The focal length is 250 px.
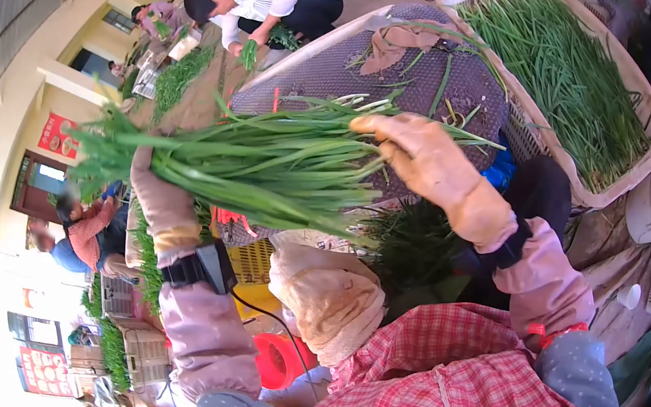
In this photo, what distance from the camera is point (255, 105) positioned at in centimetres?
69.1

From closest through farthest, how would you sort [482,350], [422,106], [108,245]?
[482,350], [422,106], [108,245]

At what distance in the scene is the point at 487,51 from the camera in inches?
15.43

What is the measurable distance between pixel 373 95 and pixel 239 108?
439 millimetres

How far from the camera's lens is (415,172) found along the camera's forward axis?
252mm

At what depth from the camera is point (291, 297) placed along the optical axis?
0.441 metres

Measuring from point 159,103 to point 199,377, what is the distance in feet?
9.090

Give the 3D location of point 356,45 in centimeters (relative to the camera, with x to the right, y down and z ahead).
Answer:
(8.1, -39.8, 55.0)

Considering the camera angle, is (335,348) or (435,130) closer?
(435,130)

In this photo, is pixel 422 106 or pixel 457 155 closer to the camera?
pixel 457 155

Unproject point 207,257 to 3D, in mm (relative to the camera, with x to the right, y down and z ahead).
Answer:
(-137, 64, 271)

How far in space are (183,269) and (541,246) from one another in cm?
40.8

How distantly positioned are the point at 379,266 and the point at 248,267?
418mm

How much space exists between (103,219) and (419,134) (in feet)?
6.481

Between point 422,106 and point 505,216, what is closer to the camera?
point 505,216

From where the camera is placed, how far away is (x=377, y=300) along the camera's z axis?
450 mm

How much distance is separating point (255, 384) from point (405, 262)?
56.2 cm

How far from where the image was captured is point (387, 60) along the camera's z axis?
19.56 inches

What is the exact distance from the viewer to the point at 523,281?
0.621 ft

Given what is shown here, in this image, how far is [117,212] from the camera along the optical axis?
1464 millimetres

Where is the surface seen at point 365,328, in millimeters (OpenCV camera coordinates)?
(72, 223, 412)

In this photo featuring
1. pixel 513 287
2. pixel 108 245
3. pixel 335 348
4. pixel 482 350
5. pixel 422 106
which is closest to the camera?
pixel 513 287

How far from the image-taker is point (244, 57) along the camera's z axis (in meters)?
0.838
